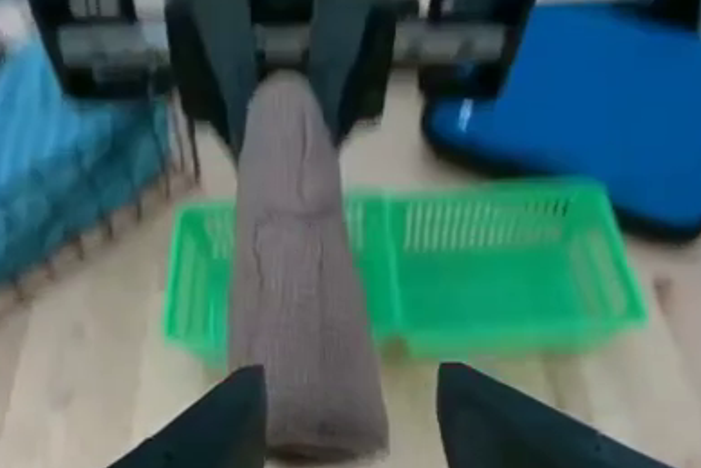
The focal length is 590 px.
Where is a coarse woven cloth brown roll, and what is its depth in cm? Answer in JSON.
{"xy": [300, 322], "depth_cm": 13.1}
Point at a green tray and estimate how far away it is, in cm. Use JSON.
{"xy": [497, 273], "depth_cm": 44.5}
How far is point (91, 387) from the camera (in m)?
0.425
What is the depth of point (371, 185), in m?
0.506
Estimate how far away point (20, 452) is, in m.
0.402
